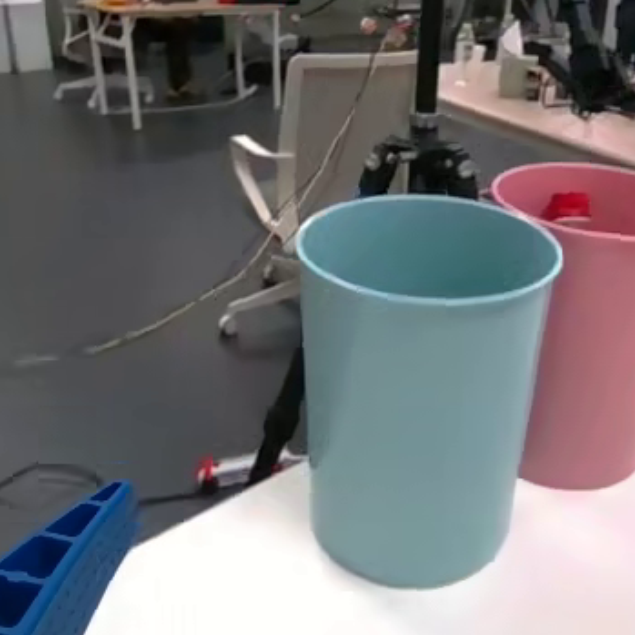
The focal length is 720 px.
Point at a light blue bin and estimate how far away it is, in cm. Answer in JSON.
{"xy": [426, 399], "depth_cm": 40.2}
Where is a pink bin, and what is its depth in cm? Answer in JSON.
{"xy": [608, 342], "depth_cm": 50.3}
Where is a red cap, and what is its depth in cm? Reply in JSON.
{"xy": [568, 204], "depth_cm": 59.3}
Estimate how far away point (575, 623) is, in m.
0.456
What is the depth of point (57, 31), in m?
5.894
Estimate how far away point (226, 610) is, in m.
0.455
